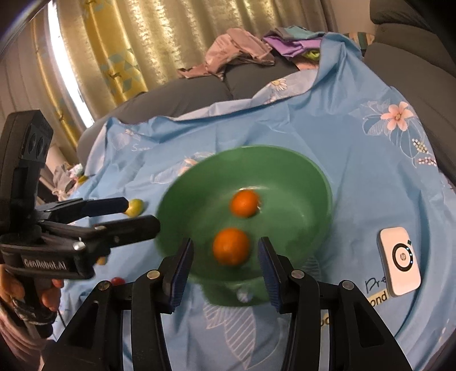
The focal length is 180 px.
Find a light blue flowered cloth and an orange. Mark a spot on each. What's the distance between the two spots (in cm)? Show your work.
Light blue flowered cloth: at (353, 124), depth ~ 37.3 cm
Orange: at (230, 246), depth ~ 19.2 cm
Gap across the image ~ 44.1 cm
Depth gap = 37.3 - 19.2 = 18.1 cm
Total distance = sqrt(gap across the image**2 + depth gap**2) = sqrt(44.1**2 + 18.1**2) = 47.7 cm
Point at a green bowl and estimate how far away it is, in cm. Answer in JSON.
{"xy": [293, 189], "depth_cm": 23.8}
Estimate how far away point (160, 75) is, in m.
0.802
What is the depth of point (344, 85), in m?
0.397
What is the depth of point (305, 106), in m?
0.451
